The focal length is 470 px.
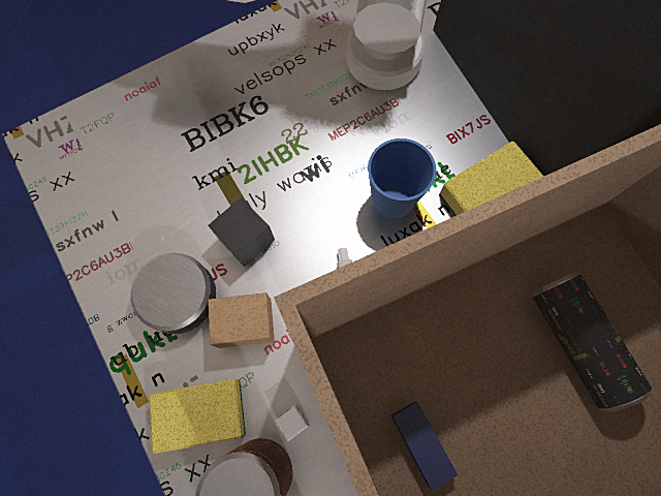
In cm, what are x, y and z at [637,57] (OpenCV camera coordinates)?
(24.2, -15.0, 37.0)

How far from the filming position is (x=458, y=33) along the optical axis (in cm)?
58.4

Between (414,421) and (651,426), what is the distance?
247mm

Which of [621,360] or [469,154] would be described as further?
[469,154]

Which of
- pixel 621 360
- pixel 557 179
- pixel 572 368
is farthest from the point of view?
pixel 572 368

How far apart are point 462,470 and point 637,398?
0.590ft

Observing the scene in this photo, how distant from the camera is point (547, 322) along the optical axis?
0.498m

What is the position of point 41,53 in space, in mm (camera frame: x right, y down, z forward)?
(-938, -632, 1529)

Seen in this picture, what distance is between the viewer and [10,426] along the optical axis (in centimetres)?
119.9

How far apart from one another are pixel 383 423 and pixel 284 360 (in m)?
0.123

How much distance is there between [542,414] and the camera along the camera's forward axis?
19.27 inches

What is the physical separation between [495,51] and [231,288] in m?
0.401

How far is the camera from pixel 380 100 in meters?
0.604

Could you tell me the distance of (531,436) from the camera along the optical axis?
0.483 m

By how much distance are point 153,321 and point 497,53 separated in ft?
1.564

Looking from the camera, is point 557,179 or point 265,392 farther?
point 265,392

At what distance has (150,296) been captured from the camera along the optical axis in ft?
1.632

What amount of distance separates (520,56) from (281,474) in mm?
472

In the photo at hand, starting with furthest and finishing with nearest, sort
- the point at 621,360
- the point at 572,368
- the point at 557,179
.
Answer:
1. the point at 572,368
2. the point at 621,360
3. the point at 557,179

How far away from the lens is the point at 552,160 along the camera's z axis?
20.61 inches

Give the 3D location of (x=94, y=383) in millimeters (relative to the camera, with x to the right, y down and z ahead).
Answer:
(-615, 354, 1227)

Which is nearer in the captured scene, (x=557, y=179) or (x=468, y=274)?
(x=557, y=179)

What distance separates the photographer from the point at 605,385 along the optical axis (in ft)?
1.491
